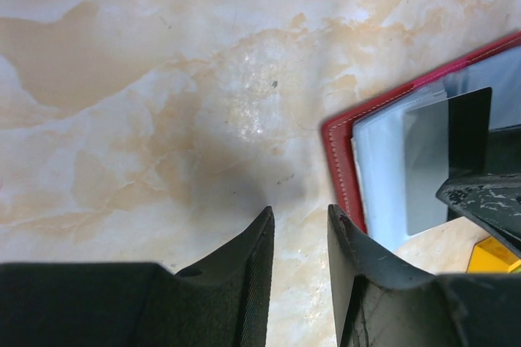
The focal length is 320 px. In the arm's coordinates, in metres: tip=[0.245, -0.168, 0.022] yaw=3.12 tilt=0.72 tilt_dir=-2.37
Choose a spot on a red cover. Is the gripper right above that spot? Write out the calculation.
Red cover: at (337, 127)
Going straight down, the gripper lands at: (291, 203)
Gap right in the image ≈ 0.024 m
Gap up in the image ≈ 0.037 m
Image right, in the arm's axes = (cos(yaw), sin(yaw)) = (cos(3.12), sin(3.12)) = (-1.000, 0.022)
Image up, in the arm's axes = (-sin(yaw), cos(yaw)) = (-0.022, -1.000)
Move = gap right × image right + gap up × image up = 0.024 × (-1.000, 0.022) + 0.037 × (-0.022, -1.000) = (-0.025, -0.036) m
Target = tip + move = (0.245, -0.168) + (-0.025, -0.036) = (0.220, -0.204) m
Length of the move = √((-0.025)² + (-0.036)²) = 0.044 m
Lined up (within 0.02 m)? 0.044 ≥ 0.02, so no
